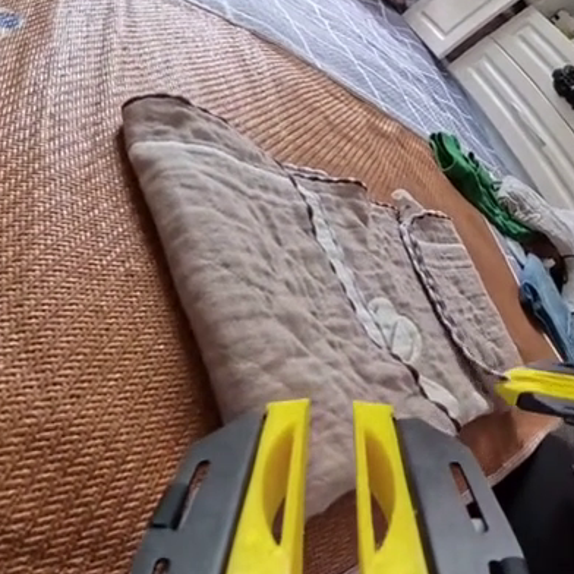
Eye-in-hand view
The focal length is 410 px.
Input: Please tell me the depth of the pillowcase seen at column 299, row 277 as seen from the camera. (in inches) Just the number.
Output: 16.4
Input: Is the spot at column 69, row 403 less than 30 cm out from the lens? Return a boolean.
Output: True
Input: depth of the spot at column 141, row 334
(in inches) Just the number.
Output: 11.2
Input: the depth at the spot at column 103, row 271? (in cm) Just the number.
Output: 29.4
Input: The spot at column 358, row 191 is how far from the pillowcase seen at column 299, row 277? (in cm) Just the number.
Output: 25.5
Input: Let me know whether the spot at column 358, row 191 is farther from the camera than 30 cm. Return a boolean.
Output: True
